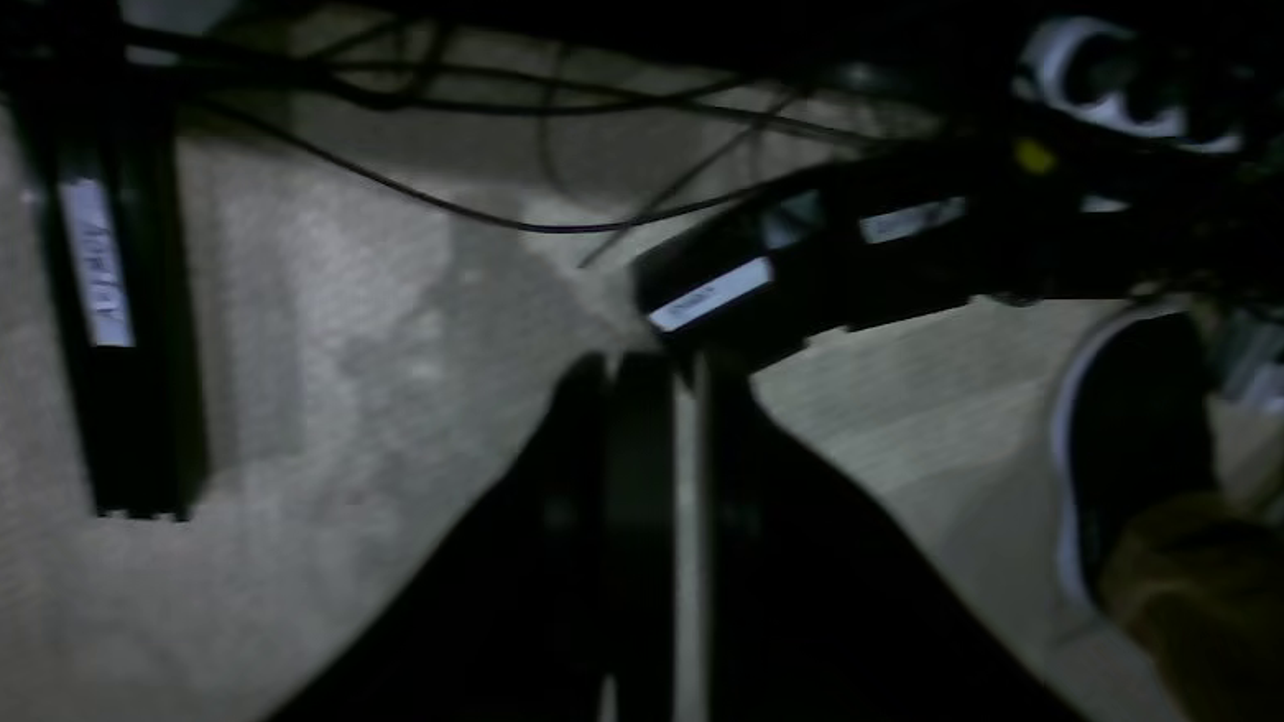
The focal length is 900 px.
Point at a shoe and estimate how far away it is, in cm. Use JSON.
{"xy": [1131, 443], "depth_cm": 68.0}
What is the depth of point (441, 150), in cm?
53.3
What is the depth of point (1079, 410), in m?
0.667
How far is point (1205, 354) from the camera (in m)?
0.669
